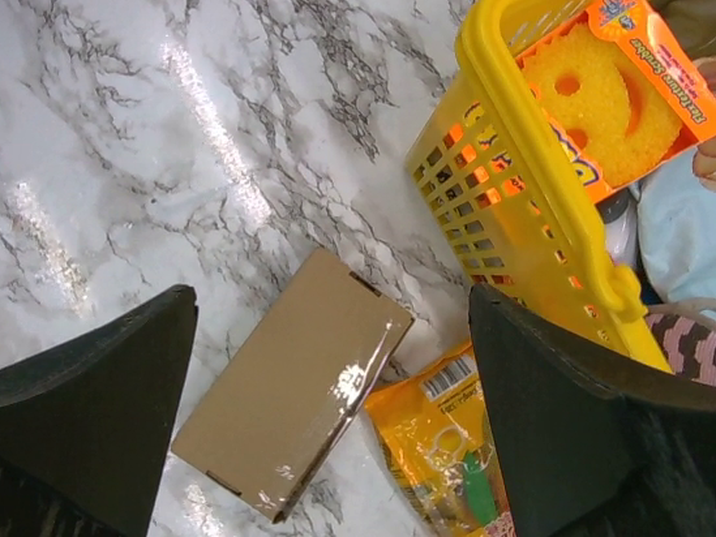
1. How far apart are the fingertips and the orange carton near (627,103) in centimetres?
24.1 cm.
2. what's the side-to-side gap from the fingers to the yellow basket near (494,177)
Measure in centimetres.
9.1 cm to the right.
3. Based on this wrist cam shot, is the box near (277,409) left of where the TCP is now? (Y/N)
Y.
4. What forward distance along the gripper's axis separates the fingertips from the box near (277,409) in centimetres?
5.7 cm.
5. Forward gap along the gripper's pointing direction between gripper tips and the yellow basket in centimetres?
13.3 cm.
